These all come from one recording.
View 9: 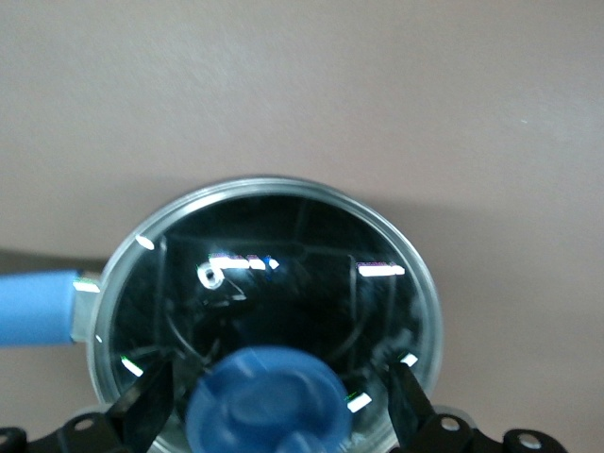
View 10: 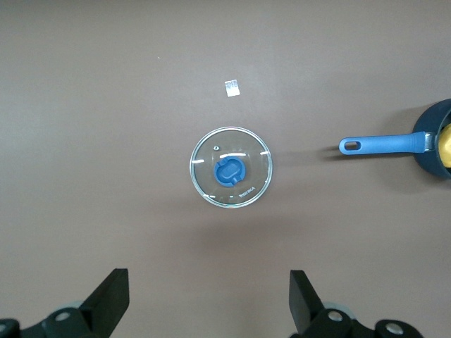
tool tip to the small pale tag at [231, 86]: 45 centimetres
